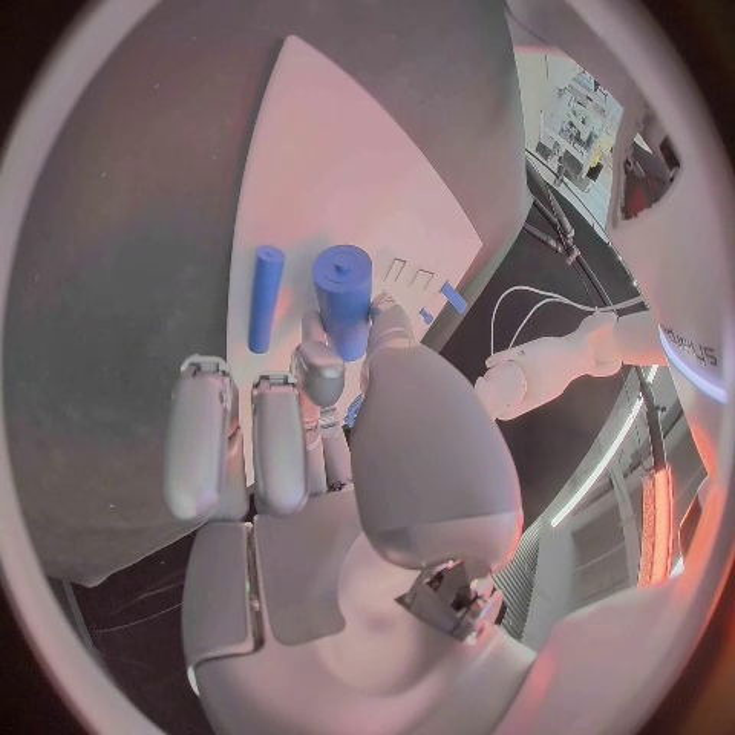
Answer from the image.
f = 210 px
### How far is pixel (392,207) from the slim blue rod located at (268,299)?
~3.9 inches

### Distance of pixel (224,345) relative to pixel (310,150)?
4.0 inches or so.

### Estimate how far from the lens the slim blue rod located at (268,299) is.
3.7 inches from the camera.

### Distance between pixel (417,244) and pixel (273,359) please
It comes to 6.1 inches.

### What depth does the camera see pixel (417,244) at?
It's roughly 7.1 inches from the lens.

